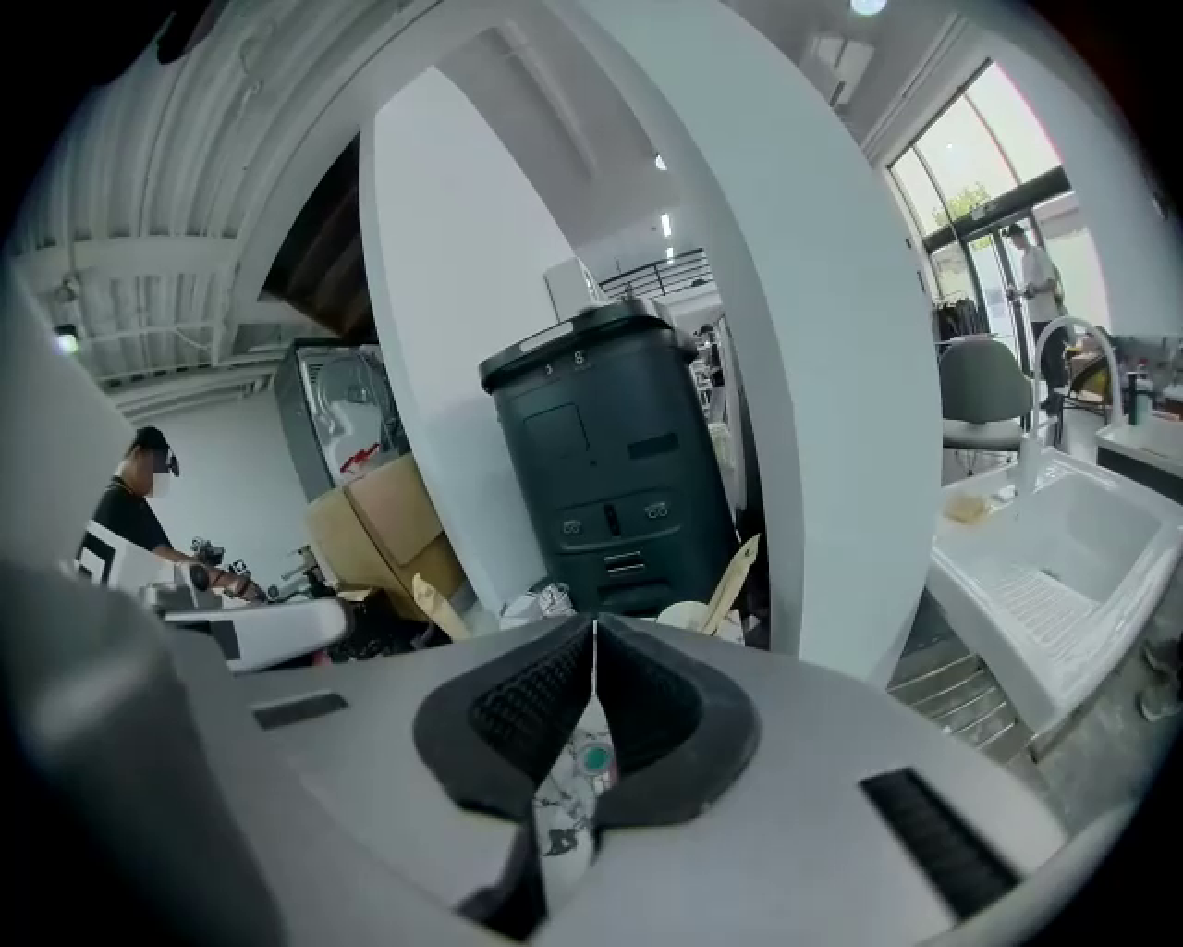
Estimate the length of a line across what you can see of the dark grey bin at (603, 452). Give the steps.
True size ≈ 51.9 cm
Opposite edges: (524, 496), (709, 431)
Size in the image = √((709 − 524)² + (496 − 431)²) = 196 px
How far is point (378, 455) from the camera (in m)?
1.001
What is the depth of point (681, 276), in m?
4.746
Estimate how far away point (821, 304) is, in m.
0.212
